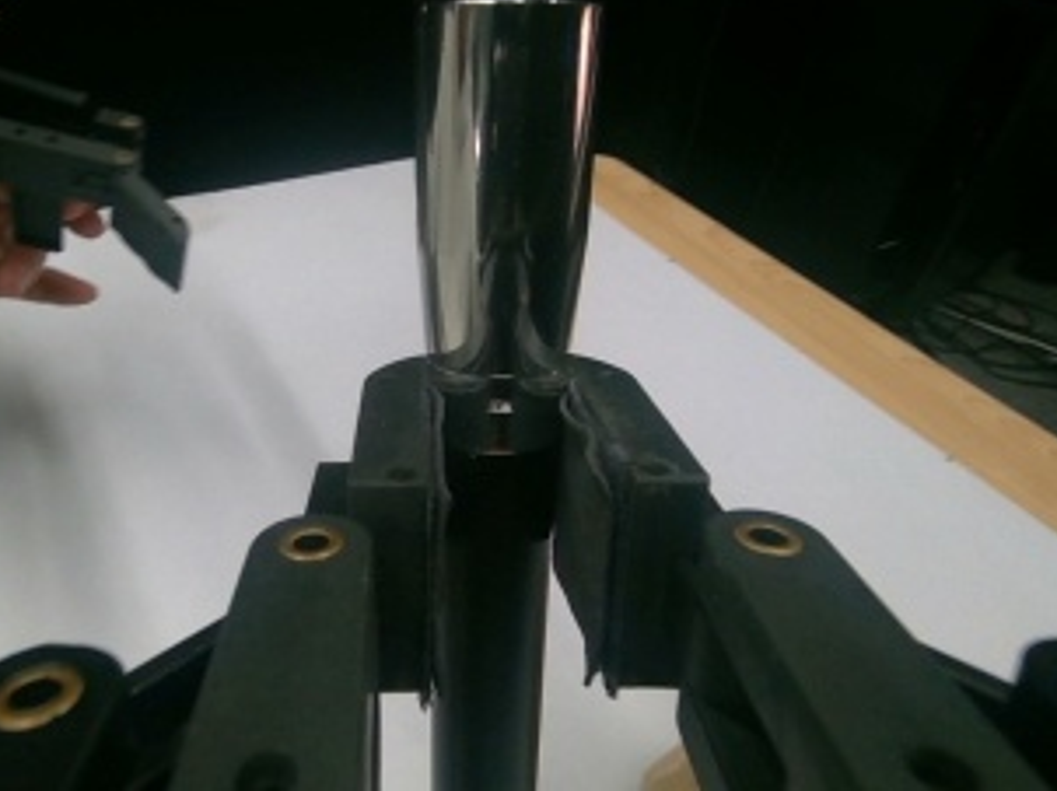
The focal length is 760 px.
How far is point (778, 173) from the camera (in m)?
1.546
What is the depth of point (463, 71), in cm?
7.9
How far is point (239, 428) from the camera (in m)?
0.357
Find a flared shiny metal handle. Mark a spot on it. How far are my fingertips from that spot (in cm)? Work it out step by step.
Where the fingertips would meet: pixel (485, 415), depth ≈ 11.2 cm
Flared shiny metal handle: pixel (505, 47), depth ≈ 7.6 cm
Forward = object depth - fingertip depth = 7.6 - 11.2 = -3.6 cm
Right of the fingertips ≈ -0.1 cm
Down from the fingertips ≈ -3.9 cm
Total distance = sqrt(forward^2 + right^2 + down^2) = sqrt((-3.6)^2 + (-0.1)^2 + (-3.9)^2) = 5.3 cm
